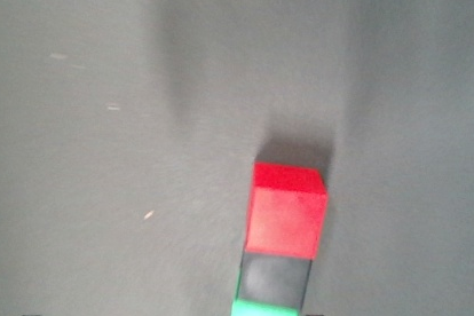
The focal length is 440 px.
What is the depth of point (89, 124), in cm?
24.8
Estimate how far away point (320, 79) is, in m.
0.220
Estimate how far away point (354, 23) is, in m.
0.209
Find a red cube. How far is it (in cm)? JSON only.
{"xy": [286, 211], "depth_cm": 21.3}
